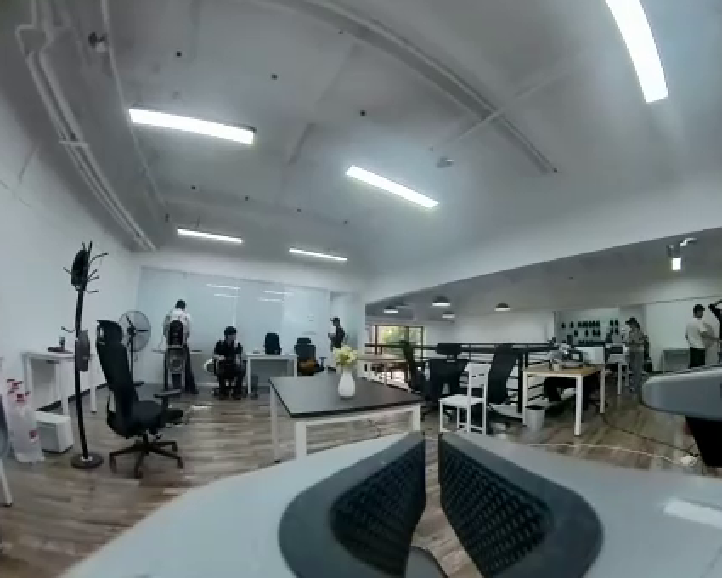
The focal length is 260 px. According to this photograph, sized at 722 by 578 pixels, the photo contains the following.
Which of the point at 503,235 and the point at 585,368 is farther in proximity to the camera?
the point at 503,235

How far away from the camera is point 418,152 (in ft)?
11.071

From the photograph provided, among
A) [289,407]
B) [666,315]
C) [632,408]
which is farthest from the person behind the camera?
[666,315]

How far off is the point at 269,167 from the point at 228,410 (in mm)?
3861

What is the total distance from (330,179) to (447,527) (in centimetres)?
476.7

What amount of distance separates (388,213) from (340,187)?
1217 millimetres

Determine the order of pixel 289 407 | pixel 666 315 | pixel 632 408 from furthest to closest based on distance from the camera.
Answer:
pixel 666 315
pixel 632 408
pixel 289 407

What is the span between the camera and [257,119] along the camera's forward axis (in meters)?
3.066

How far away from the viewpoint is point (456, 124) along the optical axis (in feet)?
8.917

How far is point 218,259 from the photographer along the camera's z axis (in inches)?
230.83

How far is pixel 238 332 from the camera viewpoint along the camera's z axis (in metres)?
5.711

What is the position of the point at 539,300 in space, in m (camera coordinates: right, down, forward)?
(4.230, 0.224, 5.137)

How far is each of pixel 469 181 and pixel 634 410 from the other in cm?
451.5

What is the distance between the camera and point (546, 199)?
112.42 inches

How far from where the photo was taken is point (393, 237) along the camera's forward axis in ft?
19.996

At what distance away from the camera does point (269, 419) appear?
338.5cm

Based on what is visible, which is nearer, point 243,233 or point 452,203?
point 452,203

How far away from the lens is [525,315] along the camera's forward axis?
521.1cm

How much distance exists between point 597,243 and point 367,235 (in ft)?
17.228

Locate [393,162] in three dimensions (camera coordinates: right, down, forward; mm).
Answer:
(426, -1934, 3704)

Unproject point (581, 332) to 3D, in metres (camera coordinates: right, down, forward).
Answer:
(5.436, 1.051, 4.785)

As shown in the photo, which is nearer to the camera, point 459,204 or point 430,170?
point 430,170

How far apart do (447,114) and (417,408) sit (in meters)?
3.114
